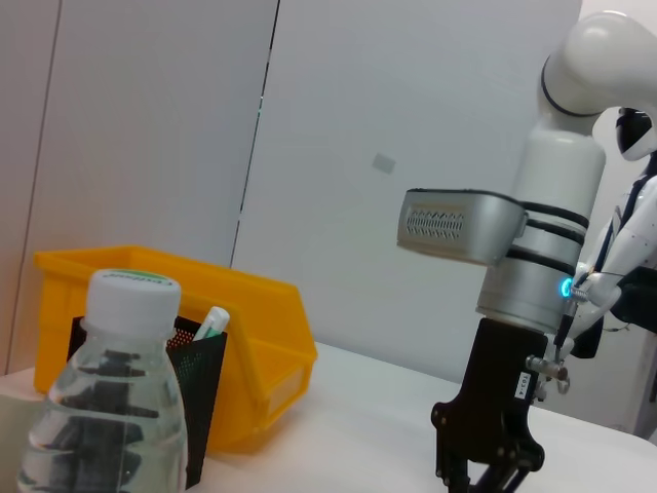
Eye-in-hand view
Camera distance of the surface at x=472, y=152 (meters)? I'd estimate 0.833 m.
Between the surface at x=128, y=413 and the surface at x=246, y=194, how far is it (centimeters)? Close to 72.6 cm.
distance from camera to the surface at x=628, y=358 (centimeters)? The surface at x=628, y=358 sits about 221.7 cm away.
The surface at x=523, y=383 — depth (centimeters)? Maybe 43.1 cm.
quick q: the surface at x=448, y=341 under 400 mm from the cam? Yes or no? No
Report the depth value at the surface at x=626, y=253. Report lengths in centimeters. Its depth is about 181.5 cm.
